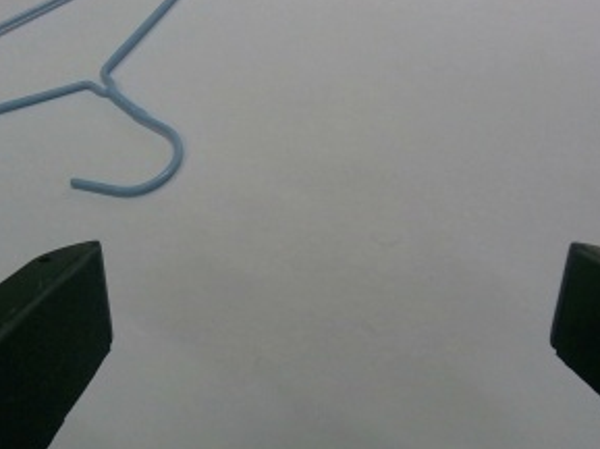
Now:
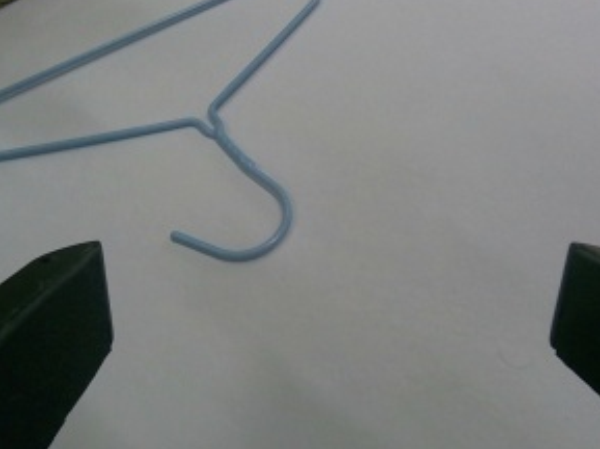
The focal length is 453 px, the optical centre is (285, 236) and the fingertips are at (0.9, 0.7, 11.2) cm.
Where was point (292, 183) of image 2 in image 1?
[182, 125]
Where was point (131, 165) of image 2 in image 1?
[29, 129]
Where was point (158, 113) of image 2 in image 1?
[53, 81]
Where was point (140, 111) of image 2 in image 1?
[35, 81]
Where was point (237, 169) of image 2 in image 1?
[130, 119]
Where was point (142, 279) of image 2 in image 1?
[45, 224]
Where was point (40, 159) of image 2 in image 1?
out of view
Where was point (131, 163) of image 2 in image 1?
[29, 127]
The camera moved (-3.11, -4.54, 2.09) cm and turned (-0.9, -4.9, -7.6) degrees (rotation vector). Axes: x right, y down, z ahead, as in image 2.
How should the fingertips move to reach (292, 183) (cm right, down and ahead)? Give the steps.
In image 1: (182, 125)
Lens distortion: small
With the camera's turn undone = (182, 125) rotated by (0.9, 4.9, 7.6) degrees = (237, 109)
Disparity in y = 109 - 183 = -74 px
Pixels from centre = 109 - 236 = -127 px
Depth = (focal length * move down - pixels from centre * move ahead) / disparity = (453 * (-4.54) - (-127) * 2.09) / (-74) = (-2056.62 - (-265.43)) / (-74) = -1791.19 / (-74) = 24.2 cm
Right of the camera = (x - centre x) * depth / focal length = (292 - 285) * 24.2 / 453 = 0.4 cm
Down from the camera = (y - centre y) * depth / focal length = (183 - 236) * 24.2 / 453 = -2.8 cm
From the fingertips = (right, down, depth) - fingertips = (0.4, -2.8, 24.2) - (0.9, 0.7, 11.2) = (-0.5, -3.5, 13.0) cm
Between the fingers? no
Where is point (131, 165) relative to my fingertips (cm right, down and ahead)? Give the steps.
In image 1: (29, 129)
Lens distortion: small
With the camera's turn undone = (29, 129) rotated by (0.9, 4.9, 7.6) degrees = (93, 97)
Disparity in y = 97 - 165 = -68 px
Pixels from centre = 97 - 236 = -139 px
Depth = (focal length * move down - pixels from centre * move ahead) / disparity = (453 * (-4.54) - (-139) * 2.09) / (-68) = (-2056.62 - (-290.51)) / (-68) = -1766.11 / (-68) = 26.0 cm
Right of the camera = (x - centre x) * depth / focal length = (131 - 285) * 26.0 / 453 = -8.8 cm
Down from the camera = (y - centre y) * depth / focal length = (165 - 236) * 26.0 / 453 = -4.1 cm
From the fingertips = (right, down, depth) - fingertips = (-8.8, -4.1, 26.0) - (0.9, 0.7, 11.2) = (-9.7, -4.8, 14.8) cm
Between the fingers? no
